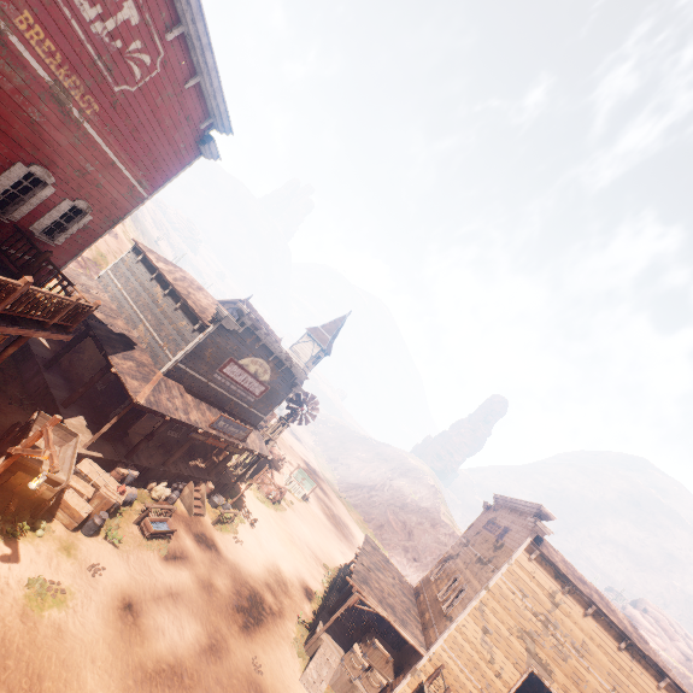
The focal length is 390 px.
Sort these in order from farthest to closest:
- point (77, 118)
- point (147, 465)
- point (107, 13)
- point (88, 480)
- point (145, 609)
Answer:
point (147, 465) → point (88, 480) → point (145, 609) → point (77, 118) → point (107, 13)

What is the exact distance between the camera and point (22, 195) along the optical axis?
972cm

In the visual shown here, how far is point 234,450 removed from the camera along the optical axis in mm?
21330

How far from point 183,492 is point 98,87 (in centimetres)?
1727

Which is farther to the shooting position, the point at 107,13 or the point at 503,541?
the point at 503,541

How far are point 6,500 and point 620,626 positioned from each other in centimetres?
2387

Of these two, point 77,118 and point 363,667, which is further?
point 363,667

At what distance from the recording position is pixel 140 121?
1072 centimetres

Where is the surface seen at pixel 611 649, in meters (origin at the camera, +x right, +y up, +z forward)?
(11.35, -13.00, 17.17)

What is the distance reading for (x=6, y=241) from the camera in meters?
10.2

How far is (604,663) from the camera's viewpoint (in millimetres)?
17058

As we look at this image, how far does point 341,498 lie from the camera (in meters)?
62.7

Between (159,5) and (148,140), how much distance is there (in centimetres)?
381

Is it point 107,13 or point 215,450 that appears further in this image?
point 215,450

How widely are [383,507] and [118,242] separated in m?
56.0

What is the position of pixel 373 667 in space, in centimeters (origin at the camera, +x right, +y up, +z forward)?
(118, -1479, 1806)

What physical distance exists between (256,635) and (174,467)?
324 inches

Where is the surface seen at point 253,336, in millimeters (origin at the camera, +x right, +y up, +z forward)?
(-4768, 493, 19480)

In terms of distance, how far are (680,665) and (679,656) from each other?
6.22 m

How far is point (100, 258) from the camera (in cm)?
3931

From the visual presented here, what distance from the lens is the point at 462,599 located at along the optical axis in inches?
759

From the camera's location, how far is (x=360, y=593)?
18.6m

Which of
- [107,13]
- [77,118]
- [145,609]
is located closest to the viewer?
[107,13]
